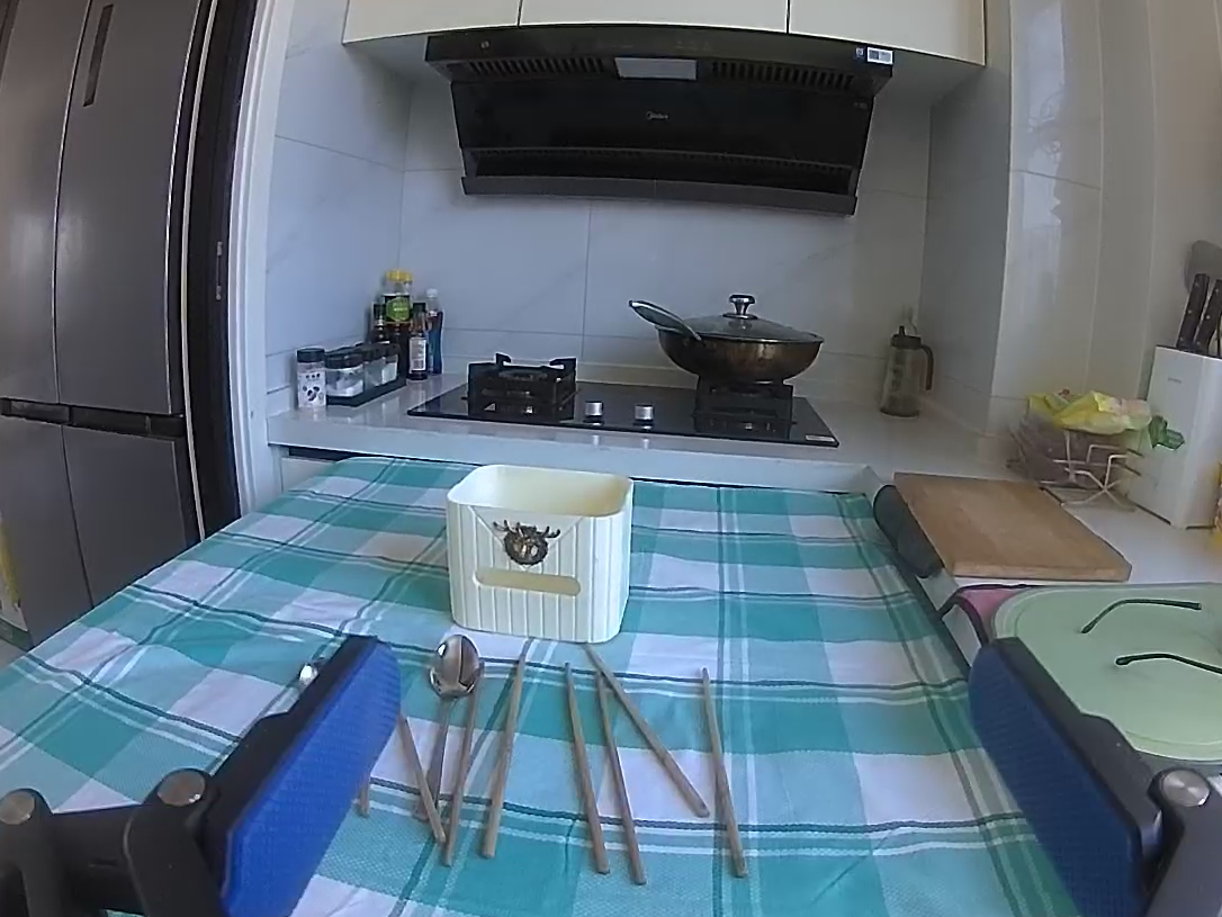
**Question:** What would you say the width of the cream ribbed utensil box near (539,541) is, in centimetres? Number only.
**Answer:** 16.3

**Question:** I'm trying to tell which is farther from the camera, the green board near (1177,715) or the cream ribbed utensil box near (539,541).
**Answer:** cream ribbed utensil box

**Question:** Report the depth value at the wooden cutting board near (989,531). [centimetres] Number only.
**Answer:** 71.8

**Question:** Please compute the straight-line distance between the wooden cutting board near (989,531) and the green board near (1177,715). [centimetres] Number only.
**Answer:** 36.7

